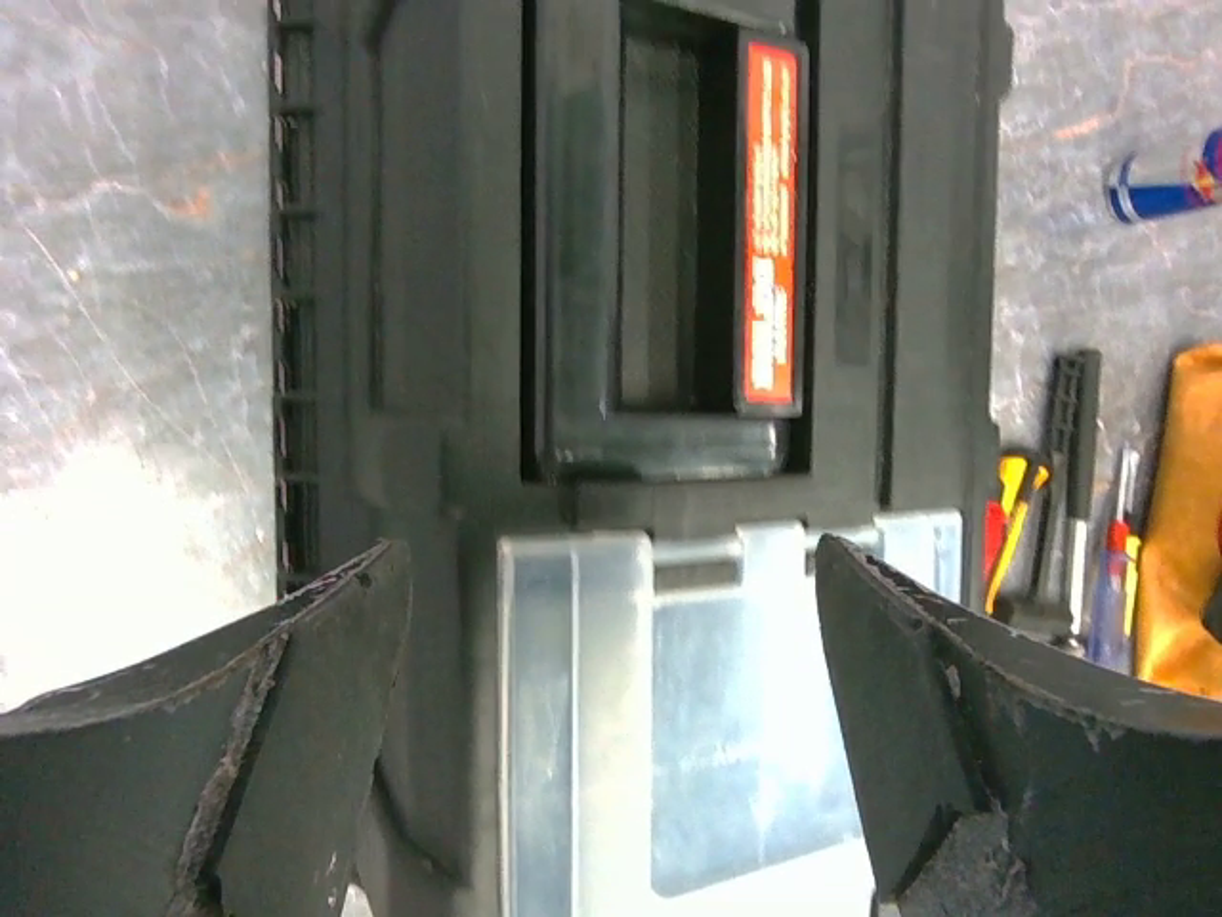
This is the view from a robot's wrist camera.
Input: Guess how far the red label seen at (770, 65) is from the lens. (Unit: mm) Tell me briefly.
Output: The red label seen at (770, 65) has a depth from the camera of 184 mm.
